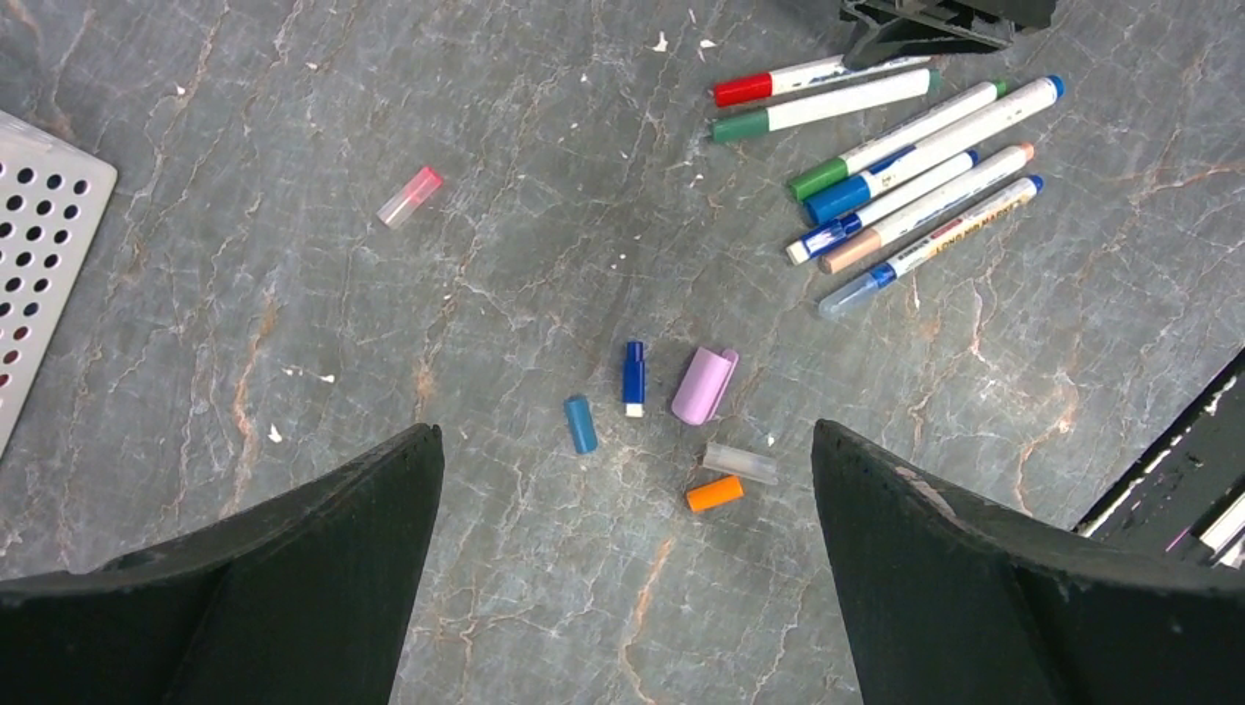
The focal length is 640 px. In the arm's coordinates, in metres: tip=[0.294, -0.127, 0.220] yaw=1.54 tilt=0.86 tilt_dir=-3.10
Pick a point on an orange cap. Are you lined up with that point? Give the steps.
Orange cap: pixel (724, 491)
Going straight down, the gripper lands at: (659, 376)
Gap right in the picture ≈ 0.036 m
Gap up in the picture ≈ -0.064 m
Picture right, in the arm's axes = (cos(yaw), sin(yaw)) = (cos(1.54), sin(1.54)) = (0.031, 1.000)
Picture up, in the arm's axes = (-sin(yaw), cos(yaw)) = (-1.000, 0.031)
Move = gap right × picture right + gap up × picture up = 0.036 × (0.031, 1.000) + (-0.064) × (-1.000, 0.031) = (0.065, 0.034) m
New position = tip + move = (0.294, -0.127) + (0.065, 0.034) = (0.359, -0.093) m
Length of the move = √(0.065² + 0.034²) = 0.073 m
Lined up (within 0.02 m)? 0.073 ≥ 0.02, so no
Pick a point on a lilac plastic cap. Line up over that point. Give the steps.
Lilac plastic cap: pixel (711, 370)
Going straight down, the gripper lands at: (659, 376)
Gap right in the picture ≈ 0.029 m
Gap up in the picture ≈ 0.004 m
Picture right, in the arm's axes = (cos(yaw), sin(yaw)) = (cos(1.54), sin(1.54)) = (0.031, 1.000)
Picture up, in the arm's axes = (-sin(yaw), cos(yaw)) = (-1.000, 0.031)
Move = gap right × picture right + gap up × picture up = 0.029 × (0.031, 1.000) + 0.004 × (-1.000, 0.031) = (-0.003, 0.029) m
New position = tip + move = (0.294, -0.127) + (-0.003, 0.029) = (0.291, -0.098) m
Length of the move = √((-0.003)² + 0.029²) = 0.029 m
Lined up before moving (within 0.02 m)? 0.029 ≥ 0.02, so no
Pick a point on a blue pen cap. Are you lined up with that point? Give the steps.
Blue pen cap: pixel (577, 404)
Going straight down, the gripper lands at: (659, 376)
Gap right in the picture ≈ -0.045 m
Gap up in the picture ≈ -0.015 m
Picture right, in the arm's axes = (cos(yaw), sin(yaw)) = (cos(1.54), sin(1.54)) = (0.031, 1.000)
Picture up, in the arm's axes = (-sin(yaw), cos(yaw)) = (-1.000, 0.031)
Move = gap right × picture right + gap up × picture up = -0.045 × (0.031, 1.000) + (-0.015) × (-1.000, 0.031) = (0.014, -0.045) m
New position = tip + move = (0.294, -0.127) + (0.014, -0.045) = (0.308, -0.172) m
Length of the move = √(0.014² + (-0.045)²) = 0.047 m
Lined up (within 0.02 m)? 0.047 ≥ 0.02, so no
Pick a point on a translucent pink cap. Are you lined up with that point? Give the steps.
Translucent pink cap: pixel (395, 212)
Going straight down, the gripper lands at: (659, 376)
Gap right in the picture ≈ -0.145 m
Gap up in the picture ≈ 0.092 m
Picture right, in the arm's axes = (cos(yaw), sin(yaw)) = (cos(1.54), sin(1.54)) = (0.031, 1.000)
Picture up, in the arm's axes = (-sin(yaw), cos(yaw)) = (-1.000, 0.031)
Move = gap right × picture right + gap up × picture up = -0.145 × (0.031, 1.000) + 0.092 × (-1.000, 0.031) = (-0.096, -0.142) m
New position = tip + move = (0.294, -0.127) + (-0.096, -0.142) = (0.198, -0.269) m
Length of the move = √((-0.096)² + (-0.142)²) = 0.171 m
Lined up (within 0.02 m)? 0.171 ≥ 0.02, so no
